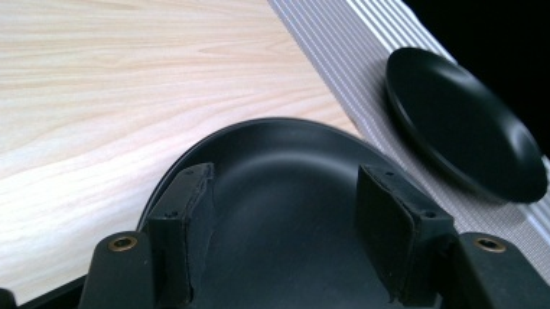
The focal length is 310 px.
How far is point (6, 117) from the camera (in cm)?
18.0
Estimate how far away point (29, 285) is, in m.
0.144
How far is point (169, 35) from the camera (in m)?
0.269
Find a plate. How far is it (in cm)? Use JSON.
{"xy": [465, 130], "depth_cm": 36.3}
